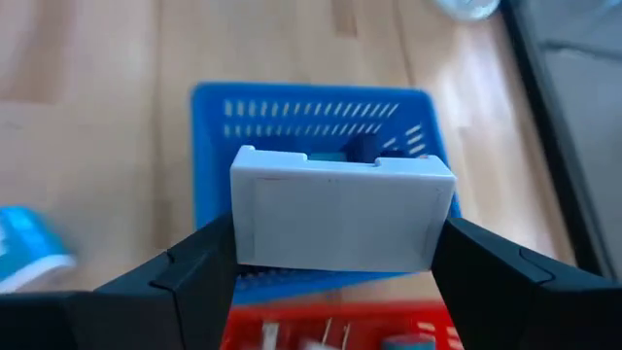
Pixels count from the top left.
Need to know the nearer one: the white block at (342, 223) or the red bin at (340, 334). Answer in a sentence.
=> Checking the white block at (342, 223) against the red bin at (340, 334), the one with less depth is the white block.
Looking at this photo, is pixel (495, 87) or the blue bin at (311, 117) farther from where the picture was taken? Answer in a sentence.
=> Of the pair pixel (495, 87) and the blue bin at (311, 117), the one farther out is pixel (495, 87).
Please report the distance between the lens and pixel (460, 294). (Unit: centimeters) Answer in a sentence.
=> Pixel (460, 294) lies at roughly 8.4 centimeters from the camera.
